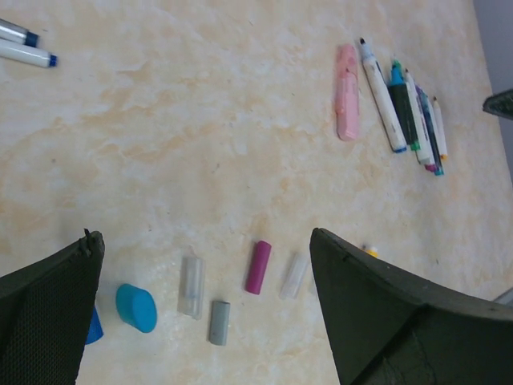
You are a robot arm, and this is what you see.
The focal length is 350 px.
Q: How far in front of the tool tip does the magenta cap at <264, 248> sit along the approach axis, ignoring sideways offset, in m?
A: ~0.066 meters
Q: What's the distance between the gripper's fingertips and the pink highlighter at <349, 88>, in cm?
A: ~29.1 centimeters
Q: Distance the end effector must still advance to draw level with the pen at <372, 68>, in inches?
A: ~11.0 inches
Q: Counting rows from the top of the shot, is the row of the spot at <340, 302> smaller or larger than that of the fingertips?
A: Larger
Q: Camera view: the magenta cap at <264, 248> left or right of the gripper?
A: Right
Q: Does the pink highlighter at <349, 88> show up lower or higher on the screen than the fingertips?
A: Higher
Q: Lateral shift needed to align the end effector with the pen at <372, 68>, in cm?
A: 18.5 centimeters right
